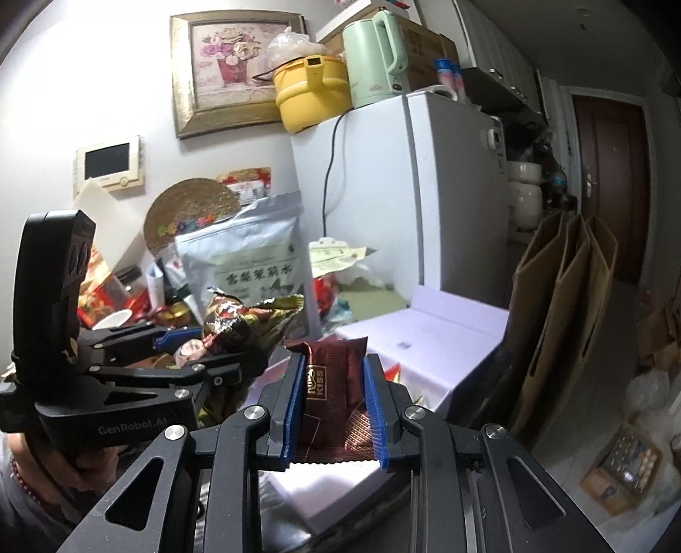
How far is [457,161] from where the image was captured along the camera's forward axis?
0.48 meters

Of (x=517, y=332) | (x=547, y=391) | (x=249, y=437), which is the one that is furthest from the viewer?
(x=547, y=391)

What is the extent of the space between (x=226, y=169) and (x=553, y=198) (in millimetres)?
2090

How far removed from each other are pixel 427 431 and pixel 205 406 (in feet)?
0.40

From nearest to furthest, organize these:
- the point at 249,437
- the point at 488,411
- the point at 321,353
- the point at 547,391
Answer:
the point at 249,437
the point at 321,353
the point at 488,411
the point at 547,391

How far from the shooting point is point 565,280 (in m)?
0.34

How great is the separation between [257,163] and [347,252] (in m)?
0.44

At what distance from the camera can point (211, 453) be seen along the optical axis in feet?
0.19

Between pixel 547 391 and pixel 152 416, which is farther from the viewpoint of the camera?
pixel 547 391

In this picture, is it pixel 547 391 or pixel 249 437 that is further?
pixel 547 391

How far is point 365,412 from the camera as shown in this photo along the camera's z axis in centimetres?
9.5

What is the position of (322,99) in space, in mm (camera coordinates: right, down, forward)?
(-45, -471, 601)

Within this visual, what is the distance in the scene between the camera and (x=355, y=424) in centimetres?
9.2

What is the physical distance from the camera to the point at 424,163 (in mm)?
454

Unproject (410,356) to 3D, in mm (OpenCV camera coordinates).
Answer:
(99, 112, 357)

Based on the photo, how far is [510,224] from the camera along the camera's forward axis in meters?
0.95

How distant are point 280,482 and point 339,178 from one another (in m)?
0.65

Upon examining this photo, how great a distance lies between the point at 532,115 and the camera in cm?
135.3

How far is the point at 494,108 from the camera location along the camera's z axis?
1354mm

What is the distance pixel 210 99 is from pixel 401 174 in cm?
61.6

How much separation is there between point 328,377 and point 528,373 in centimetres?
51.5

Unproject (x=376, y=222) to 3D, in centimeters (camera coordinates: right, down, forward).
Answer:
(8.4, -12.7, 61.2)

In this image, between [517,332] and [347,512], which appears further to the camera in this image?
[517,332]
